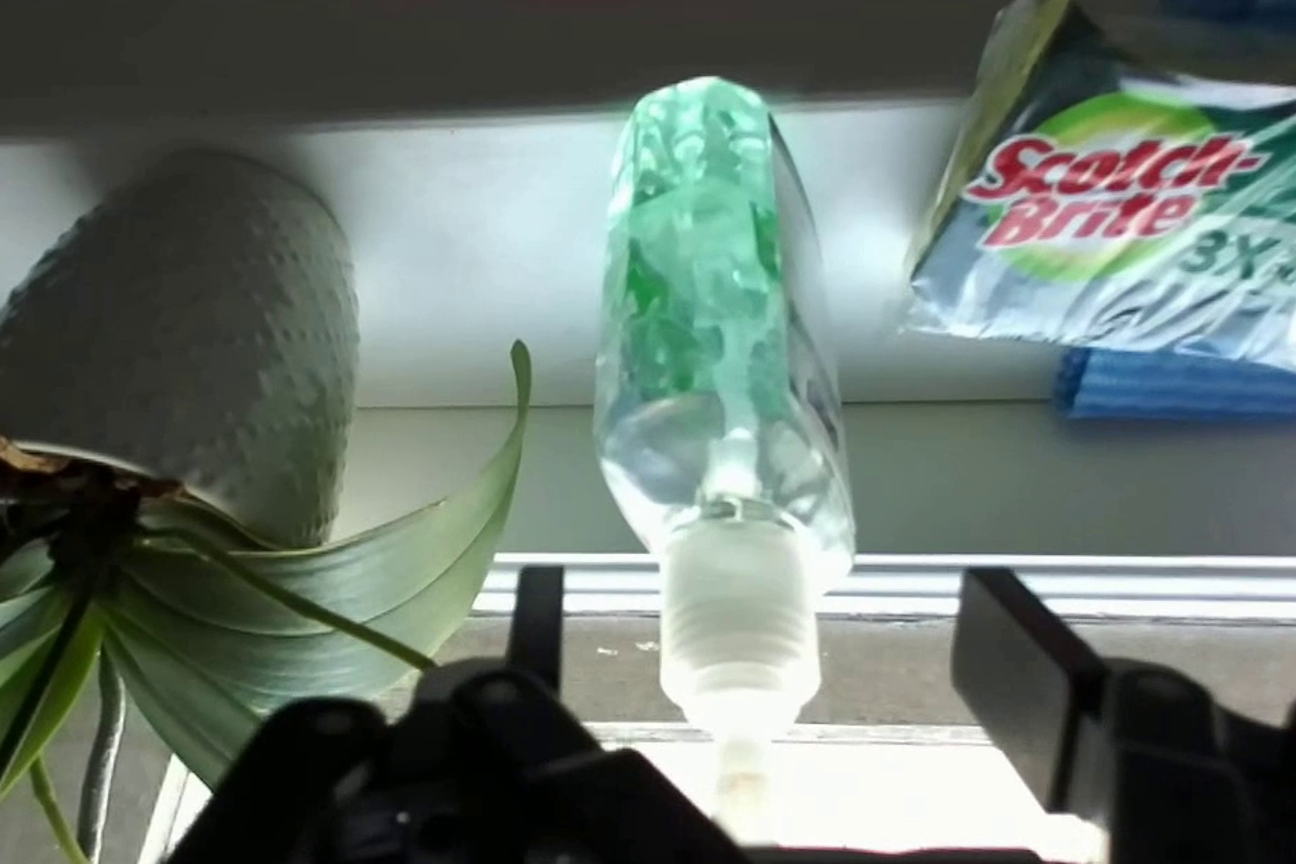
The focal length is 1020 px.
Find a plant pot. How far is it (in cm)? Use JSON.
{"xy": [162, 362], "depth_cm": 19.9}
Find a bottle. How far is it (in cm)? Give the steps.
Position in the image: (716, 382)
Edges: (605, 477), (842, 444)
Span in the image = √((842 − 605)² + (477 − 444)²) = 239 px
Actual span ≈ 4.3 cm
Depth = focal length × actual span ÷ span in the image = 1020 × 4.3 ÷ 239 = 18.4 cm
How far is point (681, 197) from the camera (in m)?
0.20
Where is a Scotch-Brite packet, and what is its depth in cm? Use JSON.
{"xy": [1197, 207], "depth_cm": 21.7}
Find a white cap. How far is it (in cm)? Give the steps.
Position in the image: (741, 590)
Edges: (661, 680), (818, 680)
Span in the image = 818 − 661 = 157 px
Actual span ≈ 2.6 cm
Depth = focal length × actual span ÷ span in the image = 1020 × 2.6 ÷ 157 = 16.9 cm
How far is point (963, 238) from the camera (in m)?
0.23
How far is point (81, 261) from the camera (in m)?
0.22
